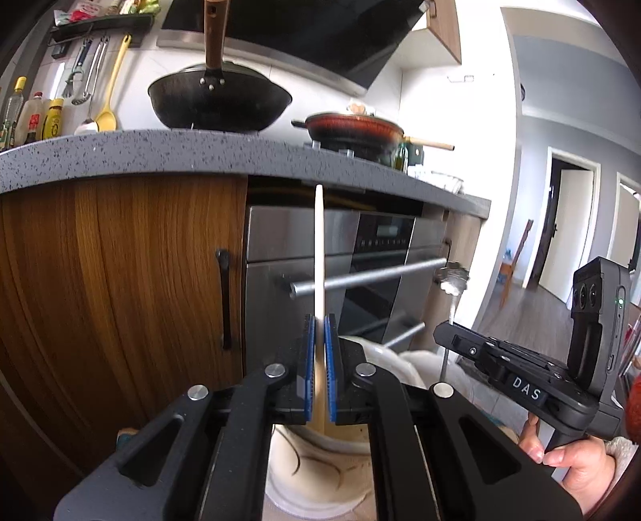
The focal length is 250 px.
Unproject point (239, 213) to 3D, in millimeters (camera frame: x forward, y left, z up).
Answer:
(290, 96, 61)

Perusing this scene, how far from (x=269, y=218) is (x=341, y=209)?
131 mm

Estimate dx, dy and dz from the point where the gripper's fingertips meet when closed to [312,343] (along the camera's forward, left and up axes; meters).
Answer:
(-0.033, 0.002, 0.002)

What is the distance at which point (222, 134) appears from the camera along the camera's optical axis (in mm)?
217

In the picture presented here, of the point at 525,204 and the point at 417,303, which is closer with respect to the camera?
the point at 417,303

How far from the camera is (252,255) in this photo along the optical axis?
320 mm

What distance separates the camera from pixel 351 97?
37.38 inches

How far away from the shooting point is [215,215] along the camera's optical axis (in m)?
0.272

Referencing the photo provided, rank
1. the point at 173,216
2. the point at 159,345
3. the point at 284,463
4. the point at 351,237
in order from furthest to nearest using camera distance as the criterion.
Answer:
the point at 351,237, the point at 159,345, the point at 173,216, the point at 284,463

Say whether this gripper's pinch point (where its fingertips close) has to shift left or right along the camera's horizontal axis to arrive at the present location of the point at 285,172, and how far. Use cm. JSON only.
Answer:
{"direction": "left", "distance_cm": 3.7}

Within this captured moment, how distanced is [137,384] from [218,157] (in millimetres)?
335

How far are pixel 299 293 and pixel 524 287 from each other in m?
3.764

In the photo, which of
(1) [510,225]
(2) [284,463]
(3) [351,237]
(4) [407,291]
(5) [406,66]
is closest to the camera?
(2) [284,463]

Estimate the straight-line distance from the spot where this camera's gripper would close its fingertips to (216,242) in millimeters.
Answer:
205

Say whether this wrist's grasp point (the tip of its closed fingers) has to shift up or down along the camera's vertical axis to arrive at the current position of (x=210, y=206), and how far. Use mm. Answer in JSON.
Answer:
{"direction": "up", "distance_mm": 100}

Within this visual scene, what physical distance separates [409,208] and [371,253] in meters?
0.271

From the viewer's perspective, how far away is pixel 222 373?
35.0 centimetres

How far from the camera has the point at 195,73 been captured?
11.99 inches

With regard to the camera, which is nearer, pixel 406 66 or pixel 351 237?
pixel 351 237

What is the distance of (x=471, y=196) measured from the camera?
927 mm

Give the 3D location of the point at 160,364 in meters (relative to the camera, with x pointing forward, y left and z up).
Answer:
(0.279, 0.224, -0.146)

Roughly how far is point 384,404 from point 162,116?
0.606m

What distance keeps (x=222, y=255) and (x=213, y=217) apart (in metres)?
0.047

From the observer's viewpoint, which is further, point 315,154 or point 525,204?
point 525,204

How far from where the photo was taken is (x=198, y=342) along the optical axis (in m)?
0.309

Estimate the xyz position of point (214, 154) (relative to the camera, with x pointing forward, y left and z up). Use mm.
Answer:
(221, 106, 111)

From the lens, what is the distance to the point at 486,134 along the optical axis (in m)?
0.805
